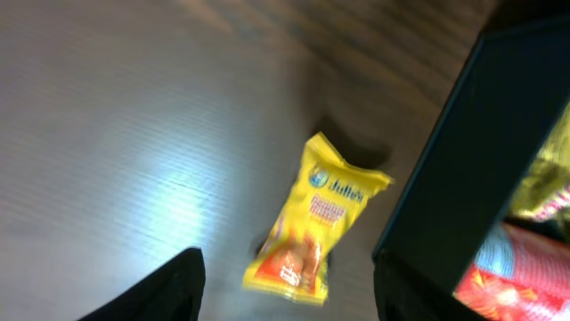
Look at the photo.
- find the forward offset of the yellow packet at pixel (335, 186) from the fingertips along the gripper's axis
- 0.090 meters.
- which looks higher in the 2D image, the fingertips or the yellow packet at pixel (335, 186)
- The yellow packet at pixel (335, 186).
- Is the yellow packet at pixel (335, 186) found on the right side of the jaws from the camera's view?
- Yes.
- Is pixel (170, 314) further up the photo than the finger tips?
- No.
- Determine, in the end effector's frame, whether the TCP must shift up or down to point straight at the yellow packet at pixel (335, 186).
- Down.
